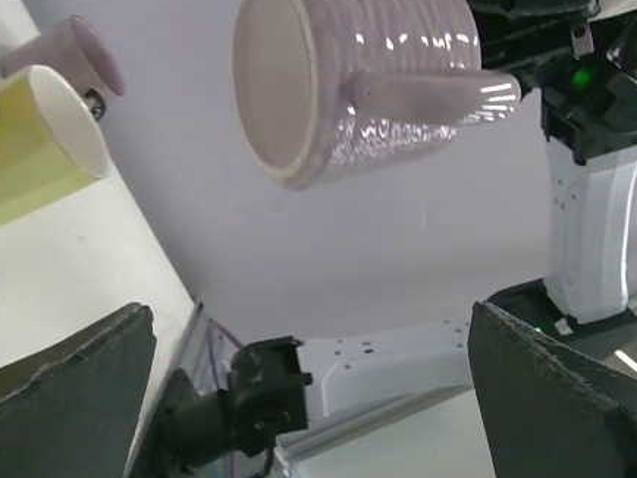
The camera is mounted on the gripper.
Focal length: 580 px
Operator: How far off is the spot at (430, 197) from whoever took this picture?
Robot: 32.4in
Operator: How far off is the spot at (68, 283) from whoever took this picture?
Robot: 19.8in
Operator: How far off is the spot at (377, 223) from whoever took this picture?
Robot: 32.6in
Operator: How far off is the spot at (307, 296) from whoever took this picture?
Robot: 33.5in
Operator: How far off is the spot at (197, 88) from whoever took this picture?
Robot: 30.2in
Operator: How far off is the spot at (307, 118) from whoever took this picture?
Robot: 9.1in
